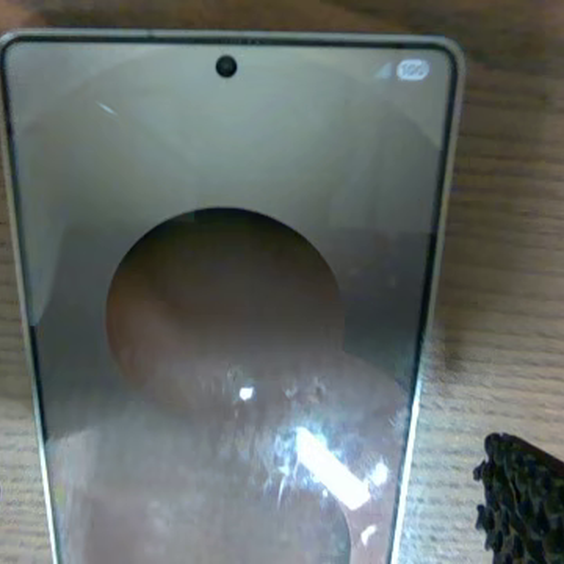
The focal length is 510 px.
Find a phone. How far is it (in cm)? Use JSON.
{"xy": [229, 159], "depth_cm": 8.6}
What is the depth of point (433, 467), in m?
0.117
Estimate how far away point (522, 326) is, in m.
0.107
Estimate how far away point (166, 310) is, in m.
0.095
